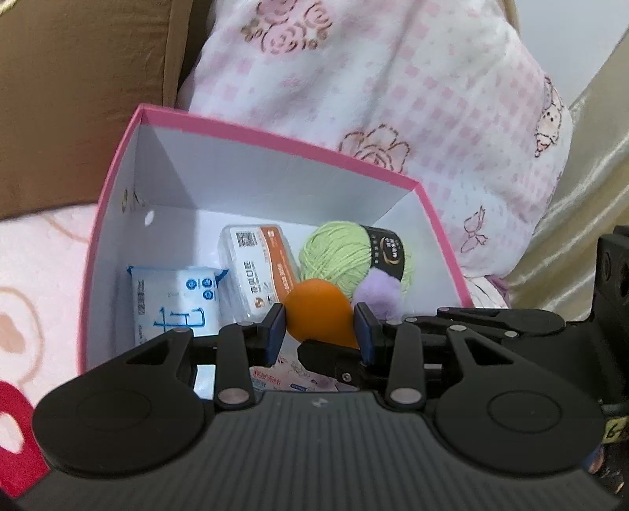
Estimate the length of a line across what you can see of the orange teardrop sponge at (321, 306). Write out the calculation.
Actual size ≈ 3.2 cm
Endpoints: (318, 340), (325, 281)
Size in pixels = √((325 − 318)² + (340 − 281)²) = 59 px
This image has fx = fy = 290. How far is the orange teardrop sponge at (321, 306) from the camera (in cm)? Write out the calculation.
Distance from the camera = focal length × actual size ÷ size in pixels = 290 × 3.2 ÷ 59 = 15.7 cm
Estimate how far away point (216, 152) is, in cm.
21.9
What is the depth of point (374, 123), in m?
0.28
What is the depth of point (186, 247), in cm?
24.8
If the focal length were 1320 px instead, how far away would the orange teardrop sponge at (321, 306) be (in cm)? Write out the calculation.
Distance from the camera = focal length × actual size ÷ size in pixels = 1320 × 3.2 ÷ 59 = 71.6 cm
